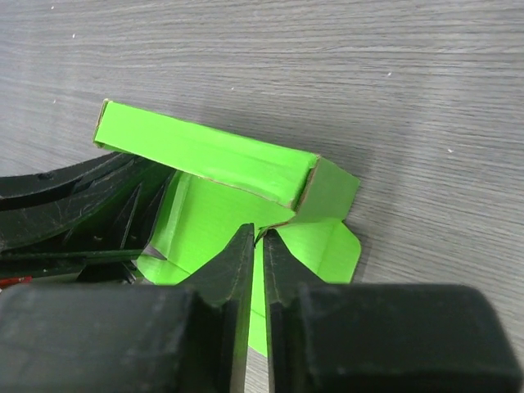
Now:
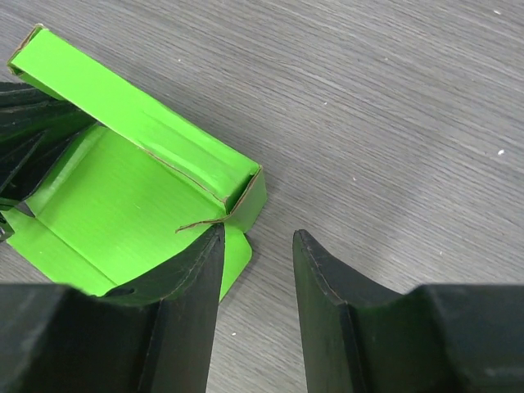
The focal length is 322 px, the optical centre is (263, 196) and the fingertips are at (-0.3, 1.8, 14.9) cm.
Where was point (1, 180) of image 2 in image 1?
[121, 235]
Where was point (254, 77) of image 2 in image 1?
[304, 76]
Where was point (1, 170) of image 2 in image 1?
[120, 227]
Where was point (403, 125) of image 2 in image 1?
[503, 61]
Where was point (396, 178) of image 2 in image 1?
[512, 133]
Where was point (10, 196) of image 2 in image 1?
[133, 247]
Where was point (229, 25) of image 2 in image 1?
[267, 35]
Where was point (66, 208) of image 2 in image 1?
[186, 245]
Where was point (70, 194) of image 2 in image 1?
[183, 232]
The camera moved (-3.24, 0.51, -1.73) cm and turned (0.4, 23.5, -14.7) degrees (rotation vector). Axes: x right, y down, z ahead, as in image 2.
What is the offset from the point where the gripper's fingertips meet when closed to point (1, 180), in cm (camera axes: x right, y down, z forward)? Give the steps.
Match in image 1: (121, 235)
Lens distortion: small
Corrected for the turn = (121, 235) rotated by (-0.4, -23.5, 14.7) degrees = (-93, 180)
Parallax in x = -93 − 1 = -94 px
Pixels from centre = -93 − 263 = -356 px
Depth = (focal length × move right − pixels from centre × move ahead) ÷ parallax = (322 × (-3.24) − (-356) × (-1.73)) ÷ (-94) = (-1043.28 − 615.88) ÷ (-94) = -1659.16 ÷ (-94) = 17.7 cm
Right of the camera ≈ -14.6 cm
Down from the camera ≈ -0.9 cm
Offset = (right, down, depth) − fingertips = (-14.6, -0.9, 17.7) − (-0.3, 1.8, 14.9) = (-14.3, -2.7, 2.8) cm
Between the fingers? no
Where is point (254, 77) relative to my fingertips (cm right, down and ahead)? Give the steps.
Match in image 1: (304, 76)
Lens distortion: small
Corrected for the turn = (304, 76) rotated by (-0.4, -23.5, 14.7) degrees = (201, 74)
Parallax in x = 201 − 254 = -53 px
Pixels from centre = 201 − 263 = -62 px
Depth = (focal length × move right − pixels from centre × move ahead) ÷ parallax = (322 × (-3.24) − (-62) × (-1.73)) ÷ (-53) = (-1043.28 − 107.26) ÷ (-53) = -1150.54 ÷ (-53) = 21.7 cm
Right of the camera = (x − centre x) × depth ÷ focal length = (254 − 263) × 21.7 ÷ 322 = -0.6 cm
Down from the camera = (y − centre y) × depth ÷ focal length = (77 − 196) × 21.7 ÷ 322 = -8.0 cm
Offset = (right, down, depth) − fingertips = (-0.6, -8.0, 21.7) − (-0.3, 1.8, 14.9) = (-0.3, -9.8, 6.8) cm
Between the fingers? no
